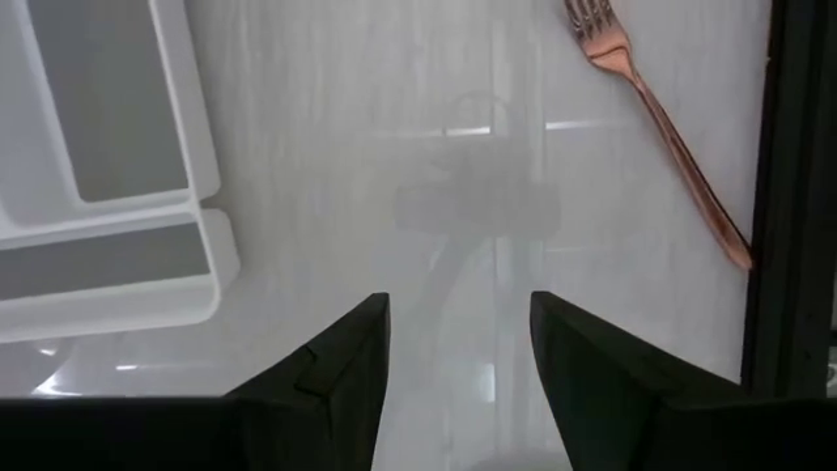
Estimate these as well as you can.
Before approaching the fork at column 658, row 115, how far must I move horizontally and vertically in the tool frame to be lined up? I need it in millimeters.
Move 121 mm to the right and 38 mm up.

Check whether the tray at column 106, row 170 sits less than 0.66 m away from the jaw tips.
yes

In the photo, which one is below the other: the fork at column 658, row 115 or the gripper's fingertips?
The gripper's fingertips appear below the fork at column 658, row 115 in the photo.

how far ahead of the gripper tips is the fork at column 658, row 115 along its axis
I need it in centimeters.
Still 14.3 cm.

